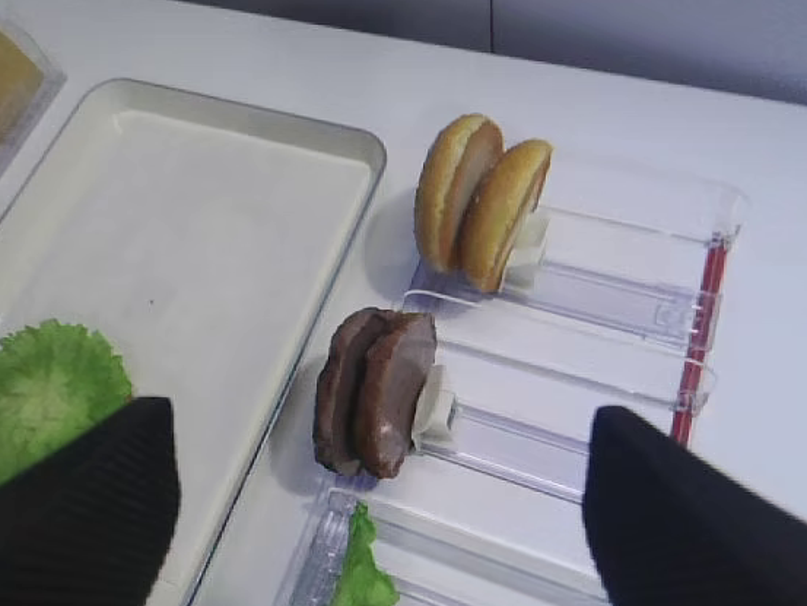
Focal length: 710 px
is the lettuce seen at column 56, row 378 more right than the gripper fingers
No.

Does the TCP fall short of the lettuce seen at column 56, row 378 after 150 millimeters along its heading?
Yes.

